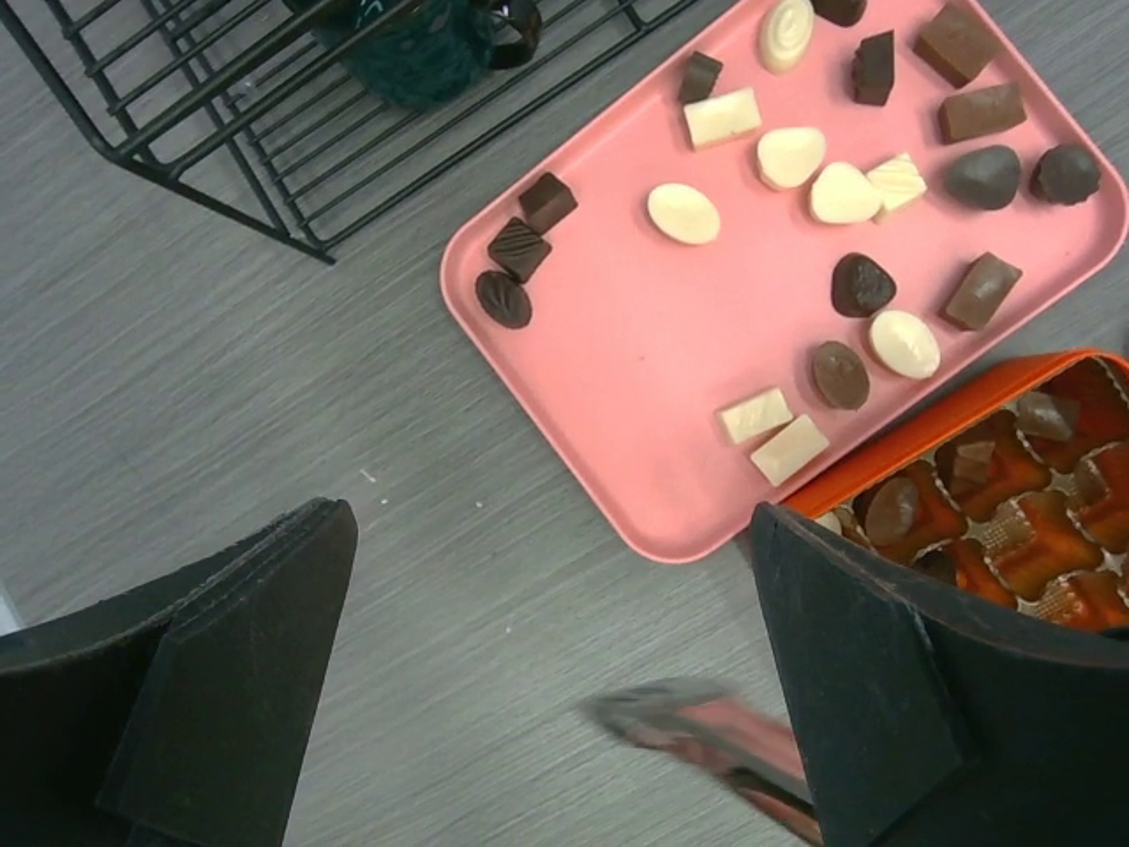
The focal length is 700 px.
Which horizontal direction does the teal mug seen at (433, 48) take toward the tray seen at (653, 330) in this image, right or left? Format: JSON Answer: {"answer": "right"}
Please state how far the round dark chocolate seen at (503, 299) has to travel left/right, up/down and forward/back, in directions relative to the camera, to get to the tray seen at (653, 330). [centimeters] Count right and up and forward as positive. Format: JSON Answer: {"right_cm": 8.0, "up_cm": -1.6, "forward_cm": 0.7}
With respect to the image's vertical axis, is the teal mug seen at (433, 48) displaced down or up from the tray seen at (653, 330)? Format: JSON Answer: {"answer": "up"}
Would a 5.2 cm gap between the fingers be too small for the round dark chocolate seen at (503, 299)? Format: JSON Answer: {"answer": false}
